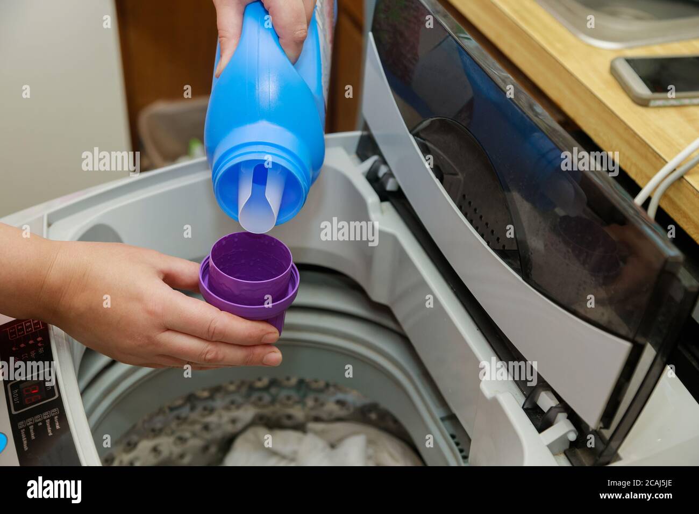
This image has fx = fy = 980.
the purple measuring cup @ [250, 277] grasp width (centimetres) = 7.0
point-to-point distance the washing machine drum @ [282, 399]–the purple measuring cup @ [250, 277] (centimetres) = 27.8
